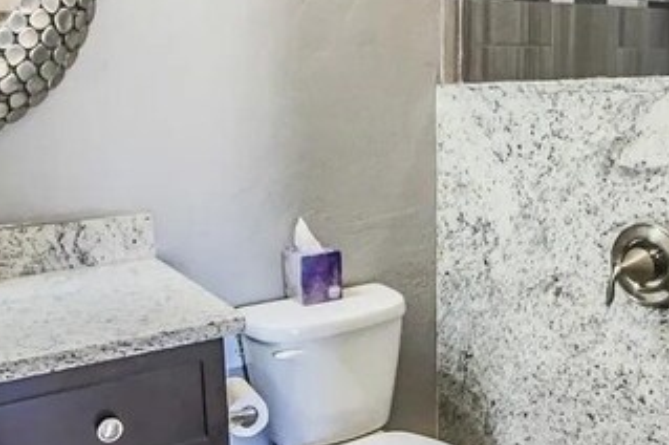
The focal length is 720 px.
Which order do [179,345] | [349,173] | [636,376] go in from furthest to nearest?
[349,173] > [636,376] > [179,345]

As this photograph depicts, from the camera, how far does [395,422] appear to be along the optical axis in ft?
6.65

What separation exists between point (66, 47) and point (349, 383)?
93 cm

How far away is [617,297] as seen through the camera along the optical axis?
1.53 metres

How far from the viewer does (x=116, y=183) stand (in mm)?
1557

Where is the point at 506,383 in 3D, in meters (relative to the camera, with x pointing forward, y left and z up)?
(1.85, -0.44, -0.41)

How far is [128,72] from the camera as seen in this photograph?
1.54 meters

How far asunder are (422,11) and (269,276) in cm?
79

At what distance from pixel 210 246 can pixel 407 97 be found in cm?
66

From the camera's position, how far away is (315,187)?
1.81m

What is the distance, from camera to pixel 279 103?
1.73 meters

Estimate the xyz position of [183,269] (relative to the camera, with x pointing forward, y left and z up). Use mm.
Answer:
(1662, 348, -110)

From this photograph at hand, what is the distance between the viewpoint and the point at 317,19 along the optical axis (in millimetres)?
1746

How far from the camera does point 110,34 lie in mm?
1506

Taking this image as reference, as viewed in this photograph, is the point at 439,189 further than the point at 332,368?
Yes

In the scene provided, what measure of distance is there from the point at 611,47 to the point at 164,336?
64.3 inches

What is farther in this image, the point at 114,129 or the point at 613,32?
the point at 613,32

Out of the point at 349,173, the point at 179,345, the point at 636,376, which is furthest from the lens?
the point at 349,173

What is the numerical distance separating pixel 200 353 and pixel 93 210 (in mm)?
558

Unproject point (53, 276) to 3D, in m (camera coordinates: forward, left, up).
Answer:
(1.45, 0.56, -0.11)

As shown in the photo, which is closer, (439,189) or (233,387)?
(233,387)

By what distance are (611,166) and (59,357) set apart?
113 centimetres

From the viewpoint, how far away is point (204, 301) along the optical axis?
1.22 meters
